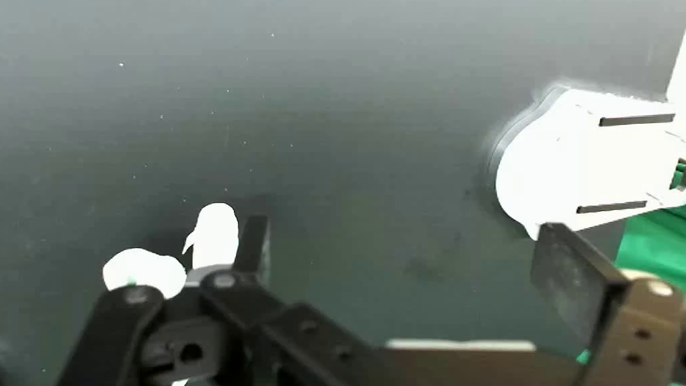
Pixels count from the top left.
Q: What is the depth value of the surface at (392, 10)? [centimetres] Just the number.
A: 48.7
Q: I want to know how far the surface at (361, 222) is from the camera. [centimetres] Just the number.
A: 58.7
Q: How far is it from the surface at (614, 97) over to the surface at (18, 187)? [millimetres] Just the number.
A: 657
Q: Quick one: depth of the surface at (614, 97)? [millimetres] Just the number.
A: 591
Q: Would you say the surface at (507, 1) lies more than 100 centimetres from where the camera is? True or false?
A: false
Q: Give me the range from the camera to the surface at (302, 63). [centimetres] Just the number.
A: 48.7
